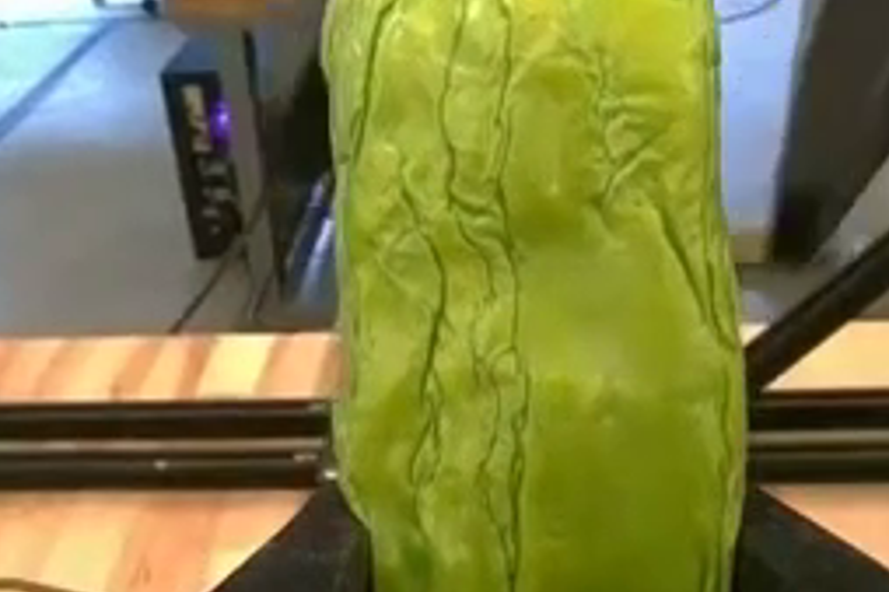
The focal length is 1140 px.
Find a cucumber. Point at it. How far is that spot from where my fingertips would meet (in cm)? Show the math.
Where the fingertips would meet: at (522, 543), depth ≈ 11.0 cm
Cucumber: at (540, 408), depth ≈ 9.0 cm
Forward = object depth - fingertip depth = 9.0 - 11.0 = -2.0 cm
Right of the fingertips ≈ 0.0 cm
Down from the fingertips ≈ -1.4 cm
Distance = sqrt(forward^2 + right^2 + down^2) = sqrt((-2.0)^2 + 0.0^2 + (-1.4)^2) = 2.4 cm
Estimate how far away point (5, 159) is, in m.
3.725
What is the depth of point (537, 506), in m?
0.090
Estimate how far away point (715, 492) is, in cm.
9.2
